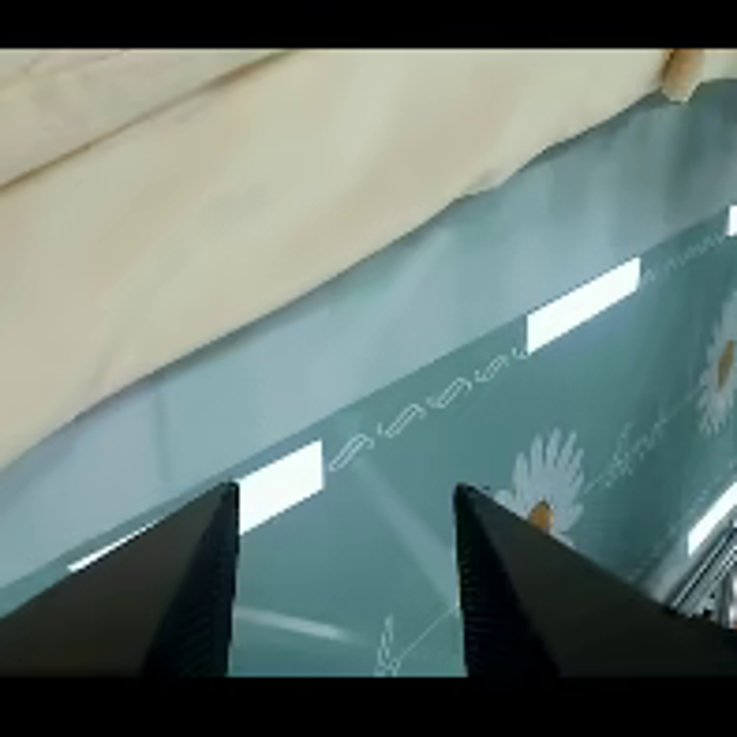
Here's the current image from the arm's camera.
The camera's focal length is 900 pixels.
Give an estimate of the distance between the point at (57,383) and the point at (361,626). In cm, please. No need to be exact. Roughly 19 cm.
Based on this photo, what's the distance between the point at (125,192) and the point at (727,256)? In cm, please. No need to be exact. Just about 52 cm.
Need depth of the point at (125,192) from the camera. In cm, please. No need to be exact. Estimated at 24 cm.
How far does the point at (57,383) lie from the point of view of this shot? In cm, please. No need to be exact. Somewhere near 23 cm.
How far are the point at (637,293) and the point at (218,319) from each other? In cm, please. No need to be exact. About 33 cm apart.
